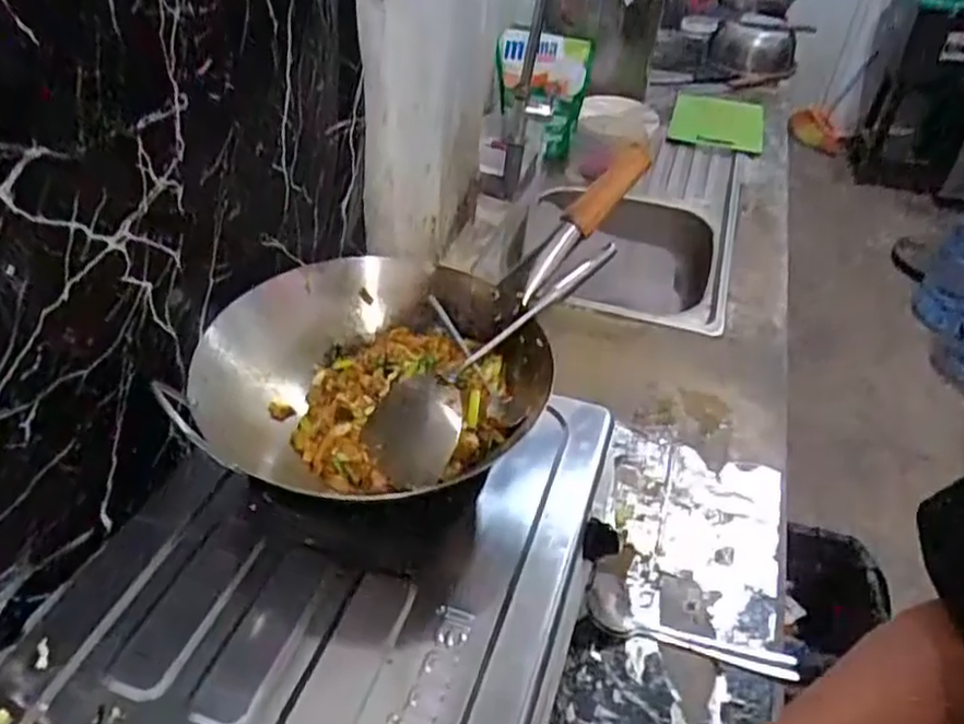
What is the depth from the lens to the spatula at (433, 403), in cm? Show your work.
Edges: (604, 247), (415, 489)
Real span across the view ~ 29.9 cm
Span in the image = sqrt((604 - 415)**2 + (489 - 247)**2) = 307 px
Focal length ~ 740 px
Distance = focal length * real span / span in the image = 740 * 29.9 / 307 = 72.1 cm
